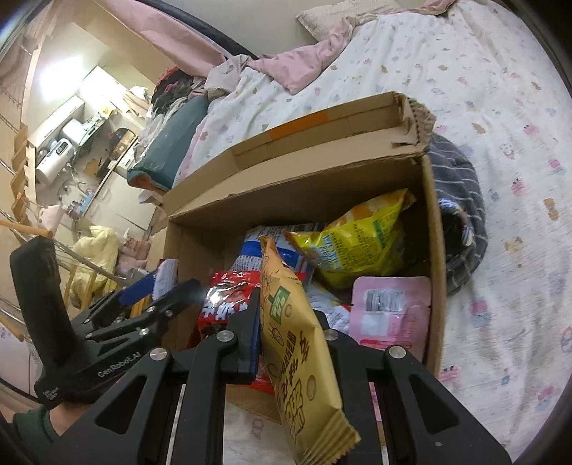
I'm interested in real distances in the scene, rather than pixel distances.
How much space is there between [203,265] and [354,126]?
28.4 cm

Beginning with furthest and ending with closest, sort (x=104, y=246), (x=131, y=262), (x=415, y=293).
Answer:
(x=131, y=262) → (x=104, y=246) → (x=415, y=293)

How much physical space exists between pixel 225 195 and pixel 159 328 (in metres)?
0.134

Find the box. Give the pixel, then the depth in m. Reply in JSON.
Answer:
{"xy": [434, 250], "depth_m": 0.105}

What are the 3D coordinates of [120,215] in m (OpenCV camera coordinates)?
(-1.783, -0.255, 2.048)

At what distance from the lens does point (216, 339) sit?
7.8cm

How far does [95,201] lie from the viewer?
5.913ft

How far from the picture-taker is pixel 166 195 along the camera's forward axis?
0.262 meters

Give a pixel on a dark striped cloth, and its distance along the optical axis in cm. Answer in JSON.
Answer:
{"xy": [461, 214], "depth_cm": 13.3}

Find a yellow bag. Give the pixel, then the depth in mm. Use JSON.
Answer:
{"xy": [358, 243], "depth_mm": 152}

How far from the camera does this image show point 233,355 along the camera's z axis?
7.4cm

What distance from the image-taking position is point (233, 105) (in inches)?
21.08

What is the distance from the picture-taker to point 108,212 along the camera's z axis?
1922 millimetres

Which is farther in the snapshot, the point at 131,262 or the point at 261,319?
the point at 131,262

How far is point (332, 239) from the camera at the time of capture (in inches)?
6.27

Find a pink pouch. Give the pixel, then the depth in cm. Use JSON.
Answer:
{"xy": [393, 308], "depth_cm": 13.3}

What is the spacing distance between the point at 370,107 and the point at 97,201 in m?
2.658

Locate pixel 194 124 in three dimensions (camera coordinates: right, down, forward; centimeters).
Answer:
(-26.7, -36.6, 60.8)

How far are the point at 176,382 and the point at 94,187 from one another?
10.215 feet

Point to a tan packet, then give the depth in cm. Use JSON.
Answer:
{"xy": [296, 329], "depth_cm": 7.3}

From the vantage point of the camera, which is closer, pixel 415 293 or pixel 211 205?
pixel 415 293

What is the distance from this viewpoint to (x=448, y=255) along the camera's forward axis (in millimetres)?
144
